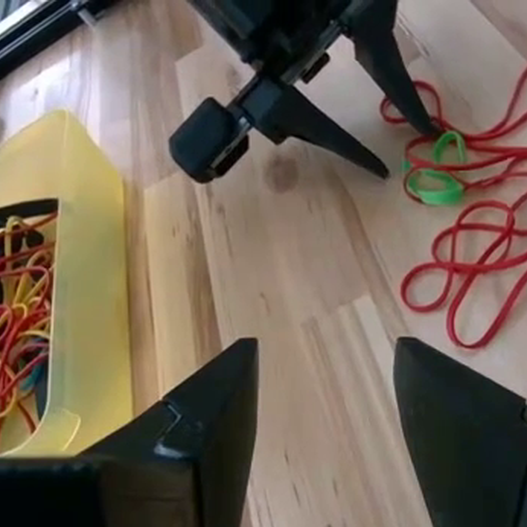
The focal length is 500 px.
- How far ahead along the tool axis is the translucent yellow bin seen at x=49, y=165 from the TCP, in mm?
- 290 mm
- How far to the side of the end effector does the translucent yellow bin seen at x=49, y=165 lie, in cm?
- 19.9 cm left
